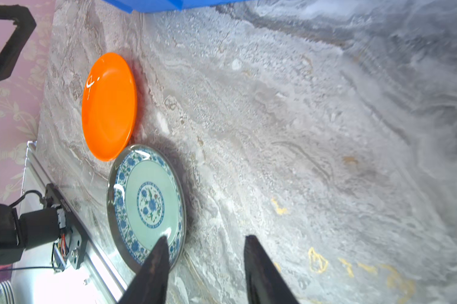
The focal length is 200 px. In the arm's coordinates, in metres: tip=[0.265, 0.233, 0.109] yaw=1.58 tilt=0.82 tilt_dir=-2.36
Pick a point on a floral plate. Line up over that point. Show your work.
Floral plate: pixel (146, 208)
Where the gripper would land: (272, 202)
Offset right in the picture ≈ -0.161 m
Offset up in the picture ≈ -0.029 m
Picture right, in the arm's axes = (cos(yaw), sin(yaw)) = (cos(1.58), sin(1.58)) = (-0.009, 1.000)
Picture up, in the arm's axes = (-sin(yaw), cos(yaw)) = (-1.000, -0.009)
Move = offset right × picture right + offset up × picture up = -0.161 × (-0.009, 1.000) + (-0.029) × (-1.000, -0.009) = (0.030, -0.161) m
Target = tip + move = (0.265, 0.233) + (0.030, -0.161) = (0.295, 0.072) m
Distance to move = √(0.030² + (-0.161)²) = 0.164 m
Lined up before the move (within 0.02 m)? 0.164 ≥ 0.02, so no
